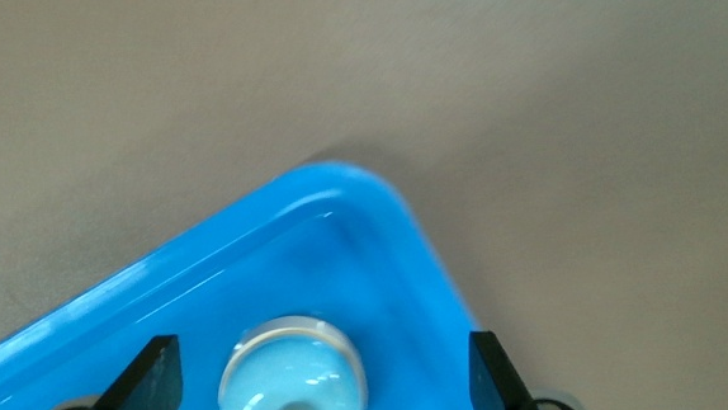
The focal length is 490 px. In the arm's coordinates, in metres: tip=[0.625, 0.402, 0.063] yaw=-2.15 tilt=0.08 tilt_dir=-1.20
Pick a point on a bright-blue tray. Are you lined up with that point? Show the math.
Bright-blue tray: at (324, 244)
Going straight down, the gripper lands at: (325, 286)
Error right in the picture ~ 0.000 m
Error up in the picture ~ 0.019 m
Picture right, in the arm's axes = (cos(yaw), sin(yaw)) = (cos(-2.15), sin(-2.15)) = (-0.547, -0.837)
Picture up, in the arm's axes = (-sin(yaw), cos(yaw)) = (0.837, -0.547)
Move = error right * picture right + error up * picture up = 0.000 * (-0.547, -0.837) + 0.019 * (0.837, -0.547) = (0.016, -0.010) m
Goal = tip + move = (0.625, 0.402) + (0.016, -0.010) = (0.641, 0.392) m
Length of the move = sqrt(0.016**2 + (-0.010)**2) = 0.019 m
Lined up (within 0.02 m)? 0.019 < 0.02, so yes
